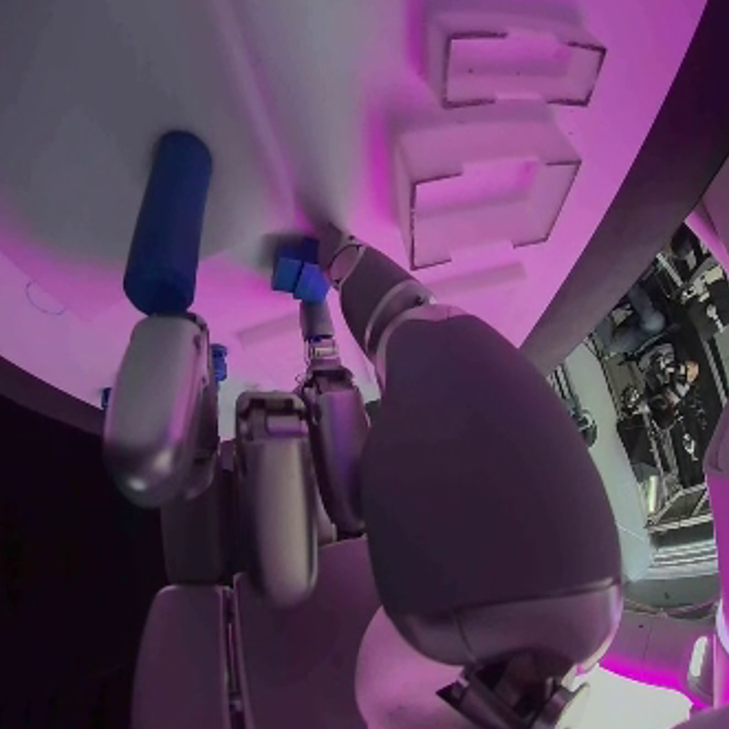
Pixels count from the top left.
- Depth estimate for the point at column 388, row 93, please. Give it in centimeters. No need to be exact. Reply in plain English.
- The point at column 388, row 93 sits about 8cm away.
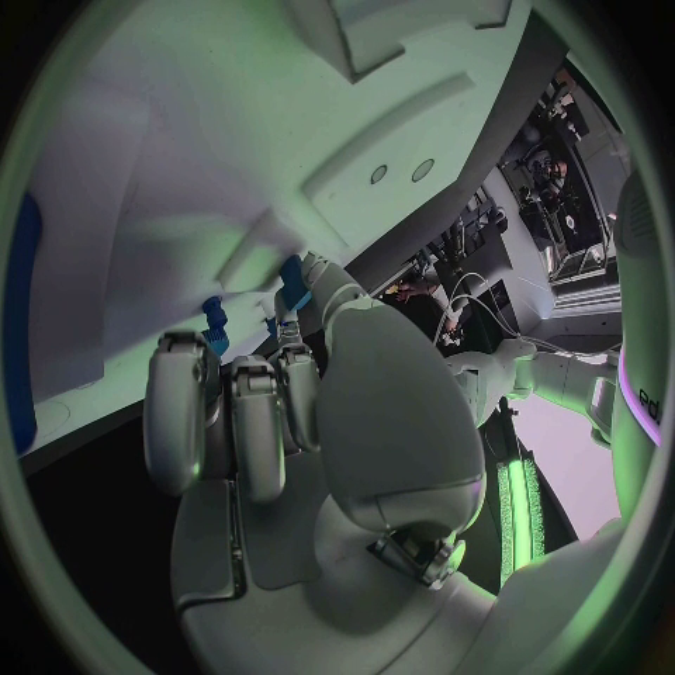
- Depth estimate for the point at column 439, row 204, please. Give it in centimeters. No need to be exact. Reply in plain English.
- The point at column 439, row 204 sits about 25cm away.
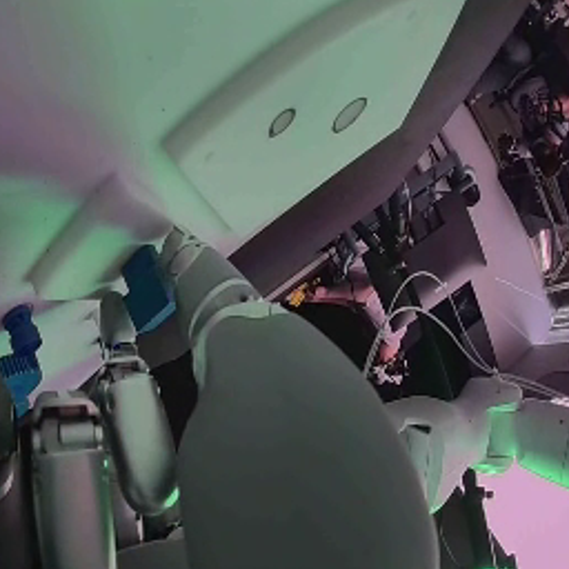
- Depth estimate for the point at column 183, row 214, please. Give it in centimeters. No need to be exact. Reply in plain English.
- The point at column 183, row 214 sits about 14cm away.
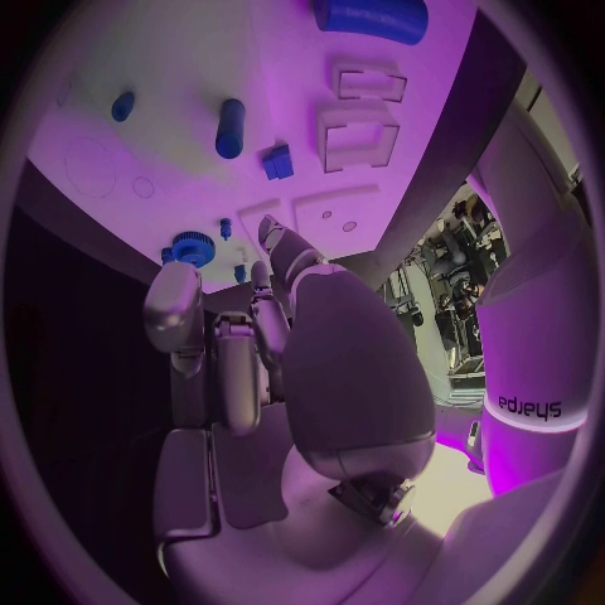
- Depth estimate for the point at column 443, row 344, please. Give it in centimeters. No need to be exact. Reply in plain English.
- The point at column 443, row 344 sits about 231cm away.
